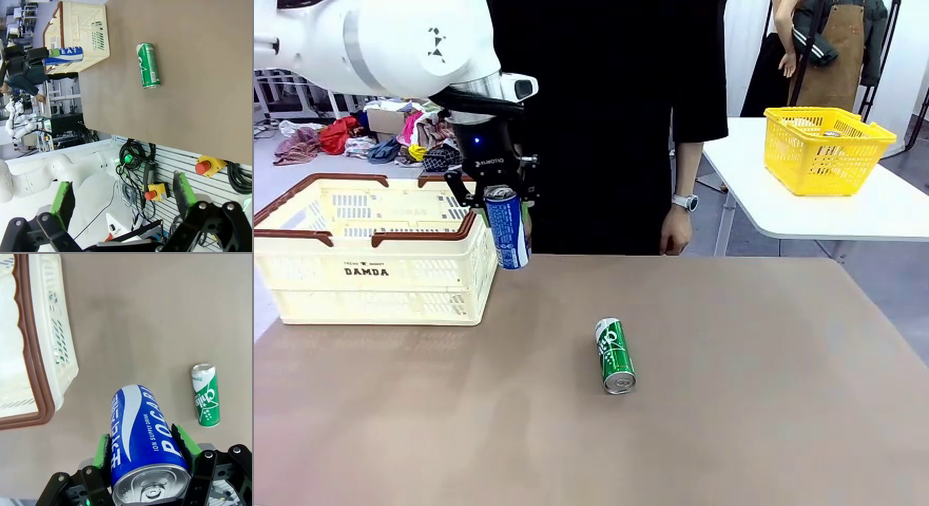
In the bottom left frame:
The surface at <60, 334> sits 304 mm from the camera.
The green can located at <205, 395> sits 364 mm from the camera.
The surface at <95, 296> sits 337 mm from the camera.
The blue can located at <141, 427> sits 128 mm from the camera.
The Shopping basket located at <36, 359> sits 164 mm from the camera.
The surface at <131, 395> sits 178 mm from the camera.
